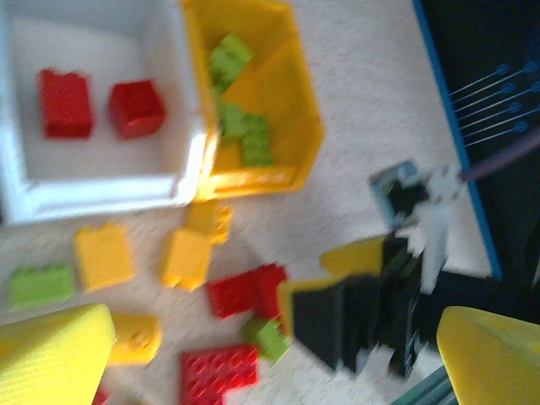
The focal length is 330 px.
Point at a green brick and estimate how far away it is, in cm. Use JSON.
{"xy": [35, 287], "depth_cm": 20.0}
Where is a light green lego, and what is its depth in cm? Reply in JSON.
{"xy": [261, 332], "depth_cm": 27.6}
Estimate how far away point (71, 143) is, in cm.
25.6
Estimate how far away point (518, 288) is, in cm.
18.7
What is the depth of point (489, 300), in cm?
18.6
